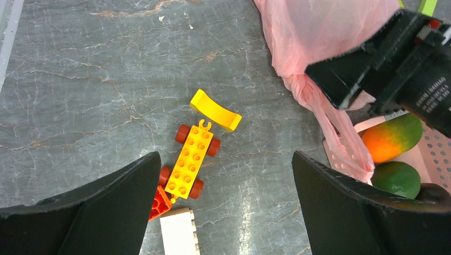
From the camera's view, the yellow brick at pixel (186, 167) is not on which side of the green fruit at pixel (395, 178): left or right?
Right.
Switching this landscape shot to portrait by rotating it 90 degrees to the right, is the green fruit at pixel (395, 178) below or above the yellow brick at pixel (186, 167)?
Below.
